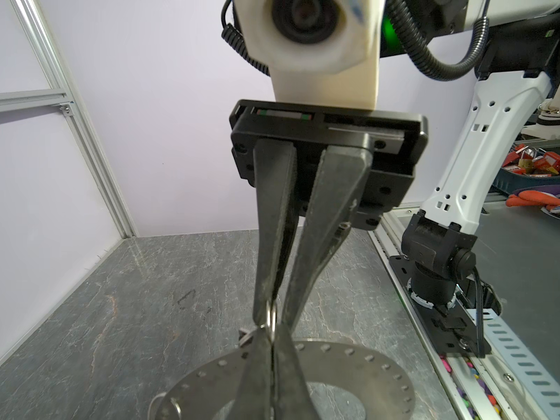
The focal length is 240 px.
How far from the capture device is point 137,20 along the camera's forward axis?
505mm

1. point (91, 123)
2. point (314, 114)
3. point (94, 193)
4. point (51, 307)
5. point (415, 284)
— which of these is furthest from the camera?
point (94, 193)

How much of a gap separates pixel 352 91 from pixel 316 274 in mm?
80

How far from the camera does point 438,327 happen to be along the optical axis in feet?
1.243

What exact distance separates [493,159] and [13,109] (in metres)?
0.822

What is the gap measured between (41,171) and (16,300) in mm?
262

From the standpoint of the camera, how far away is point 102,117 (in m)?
0.599

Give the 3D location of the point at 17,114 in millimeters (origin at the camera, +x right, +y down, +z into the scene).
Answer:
(-555, -189, 463)

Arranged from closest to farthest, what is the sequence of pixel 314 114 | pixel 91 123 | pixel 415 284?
pixel 314 114, pixel 415 284, pixel 91 123

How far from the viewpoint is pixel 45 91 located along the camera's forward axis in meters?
0.500

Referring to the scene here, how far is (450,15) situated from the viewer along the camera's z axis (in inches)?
6.61

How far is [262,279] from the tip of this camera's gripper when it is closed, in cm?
2.3

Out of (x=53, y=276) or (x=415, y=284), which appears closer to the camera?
(x=415, y=284)

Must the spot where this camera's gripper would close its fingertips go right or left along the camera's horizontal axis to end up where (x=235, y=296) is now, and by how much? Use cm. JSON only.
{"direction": "left", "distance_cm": 8.4}

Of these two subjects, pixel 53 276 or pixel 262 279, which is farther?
pixel 53 276

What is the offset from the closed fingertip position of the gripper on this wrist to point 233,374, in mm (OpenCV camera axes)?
(-15, 19, 10)

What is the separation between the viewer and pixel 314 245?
10.1cm

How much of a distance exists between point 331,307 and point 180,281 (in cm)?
32.9

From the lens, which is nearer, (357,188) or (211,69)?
(357,188)

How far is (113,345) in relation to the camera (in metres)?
0.402

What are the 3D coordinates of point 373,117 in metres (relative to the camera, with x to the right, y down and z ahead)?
(0.045, -0.042, 0.117)

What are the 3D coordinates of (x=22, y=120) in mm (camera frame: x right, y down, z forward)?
(-556, -180, 474)

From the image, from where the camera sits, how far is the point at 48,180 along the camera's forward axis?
20.64 inches

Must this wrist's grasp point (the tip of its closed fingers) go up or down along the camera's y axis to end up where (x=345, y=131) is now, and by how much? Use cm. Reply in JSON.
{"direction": "up", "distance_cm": 8.4}

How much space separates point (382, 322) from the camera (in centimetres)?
40.1
